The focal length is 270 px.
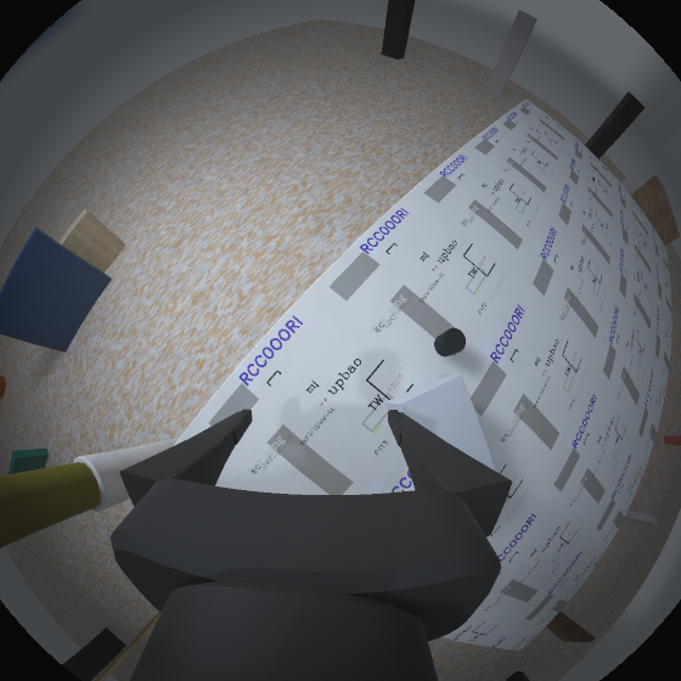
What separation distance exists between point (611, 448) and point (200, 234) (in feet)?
5.43

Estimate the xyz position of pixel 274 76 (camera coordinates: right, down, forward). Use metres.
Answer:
(-0.618, -2.466, 1.548)

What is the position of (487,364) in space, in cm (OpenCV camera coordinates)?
(18.4, 3.0, 30.0)

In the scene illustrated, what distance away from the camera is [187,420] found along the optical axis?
37.93 inches

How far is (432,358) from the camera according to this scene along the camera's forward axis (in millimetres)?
300

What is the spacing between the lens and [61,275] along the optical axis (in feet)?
2.48

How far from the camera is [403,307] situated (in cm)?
31.2

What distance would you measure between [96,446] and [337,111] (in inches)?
100.66

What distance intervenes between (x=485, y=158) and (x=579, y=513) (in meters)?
0.68

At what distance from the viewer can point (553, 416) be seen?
0.29 m

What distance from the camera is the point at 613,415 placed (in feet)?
0.94

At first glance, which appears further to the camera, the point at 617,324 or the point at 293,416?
the point at 617,324

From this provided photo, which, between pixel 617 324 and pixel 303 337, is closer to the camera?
pixel 303 337

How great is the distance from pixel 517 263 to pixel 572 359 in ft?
0.58

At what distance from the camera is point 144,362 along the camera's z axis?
1.00 metres

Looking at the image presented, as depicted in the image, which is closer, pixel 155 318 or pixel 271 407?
pixel 271 407

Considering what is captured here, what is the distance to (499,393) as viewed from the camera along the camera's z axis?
292 millimetres
